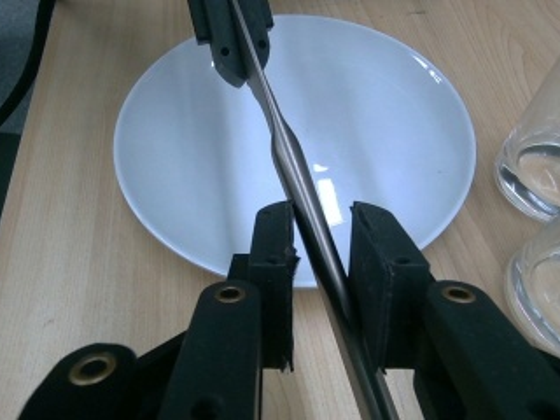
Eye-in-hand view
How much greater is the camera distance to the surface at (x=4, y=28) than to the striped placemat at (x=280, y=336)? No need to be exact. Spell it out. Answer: no striped placemat in view
Which sits closer to the camera, the surface at (x=193, y=238) or the surface at (x=84, y=132), in this frame? Answer: the surface at (x=193, y=238)
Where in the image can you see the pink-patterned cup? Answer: pink-patterned cup not found
What's the distance from my viewpoint to the cutlery at (x=286, y=149)? No need to be exact. Spell it out. Answer: four inches
